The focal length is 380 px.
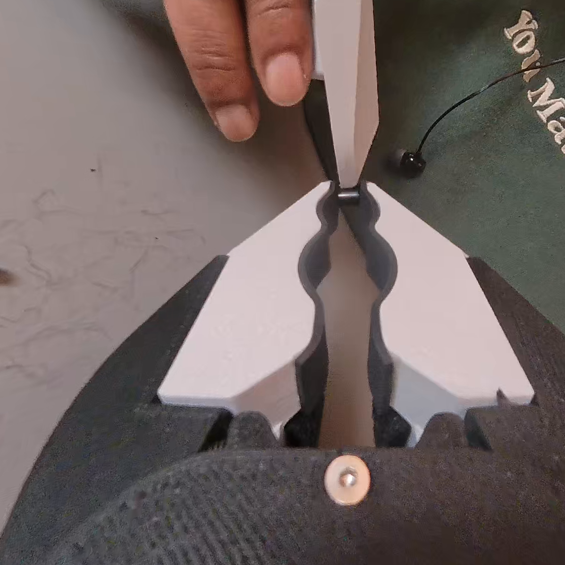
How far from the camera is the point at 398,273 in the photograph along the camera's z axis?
8.8 cm

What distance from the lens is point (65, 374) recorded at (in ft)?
0.41

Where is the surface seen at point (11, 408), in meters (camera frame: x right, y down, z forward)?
(-0.065, 0.029, 0.116)

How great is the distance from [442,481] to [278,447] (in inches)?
0.95

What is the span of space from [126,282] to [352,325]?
12.1 centimetres

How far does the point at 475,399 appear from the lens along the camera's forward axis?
6.3 cm

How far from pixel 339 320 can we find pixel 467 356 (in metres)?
0.14

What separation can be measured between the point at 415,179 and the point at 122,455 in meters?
0.20

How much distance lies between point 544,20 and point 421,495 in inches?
8.92

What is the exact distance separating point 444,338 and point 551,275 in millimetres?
169

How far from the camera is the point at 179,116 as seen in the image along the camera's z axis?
0.18 m

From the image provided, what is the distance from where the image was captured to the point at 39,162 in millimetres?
134

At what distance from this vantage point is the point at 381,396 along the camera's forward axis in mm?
78

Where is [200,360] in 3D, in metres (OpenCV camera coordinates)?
(-0.014, 0.013, 0.077)

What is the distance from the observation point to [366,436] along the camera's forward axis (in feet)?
0.65

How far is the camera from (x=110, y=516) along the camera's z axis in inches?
2.23

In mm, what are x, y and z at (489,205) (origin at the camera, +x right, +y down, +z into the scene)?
(120, -44, 196)

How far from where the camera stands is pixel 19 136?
131 mm
